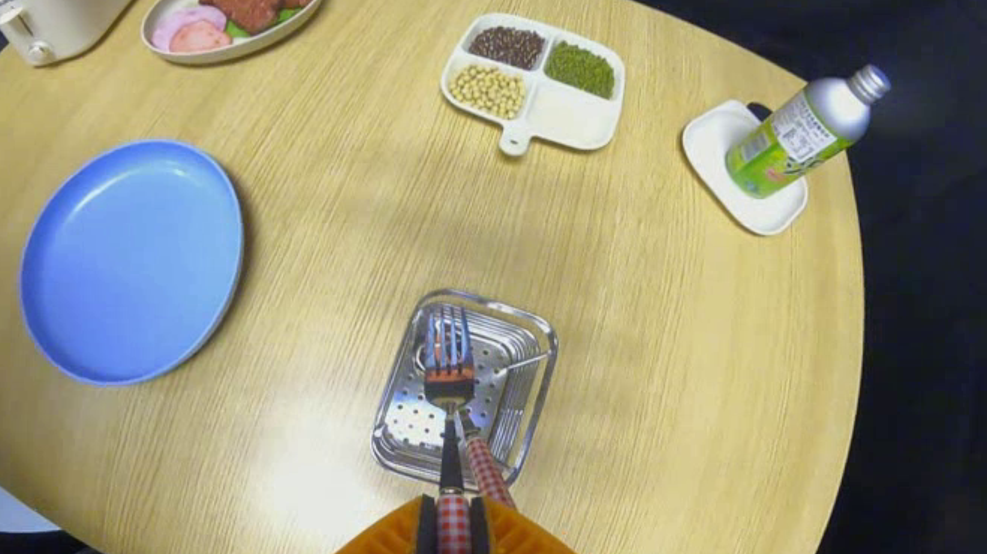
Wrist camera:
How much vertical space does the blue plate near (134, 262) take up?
It stands 1.9 cm high.
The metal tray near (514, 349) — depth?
The metal tray near (514, 349) sits about 32.0 cm away.
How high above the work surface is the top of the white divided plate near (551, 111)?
It reaches 1.9 cm.
